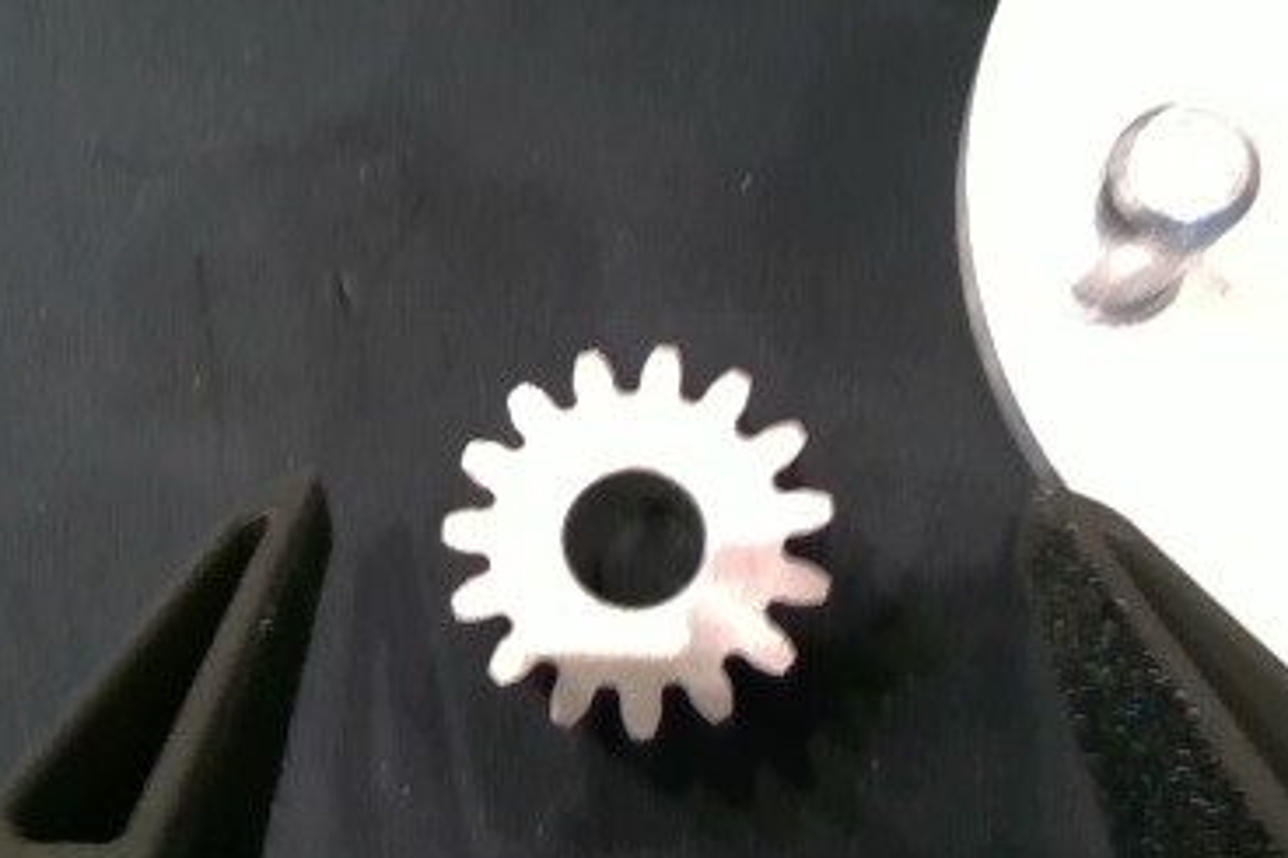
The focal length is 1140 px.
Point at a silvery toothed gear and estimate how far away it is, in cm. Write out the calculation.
Location: (645, 436)
Edge pixels: (638, 386), (638, 737)
Span in pixels = 737 − 386 = 351 px
Actual span ≈ 3.8 cm
Distance = focal length × actual span / span in pixels = 1140 × 3.8 / 351 = 12.3 cm
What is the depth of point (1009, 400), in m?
0.139
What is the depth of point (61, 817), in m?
0.081
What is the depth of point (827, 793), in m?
0.141
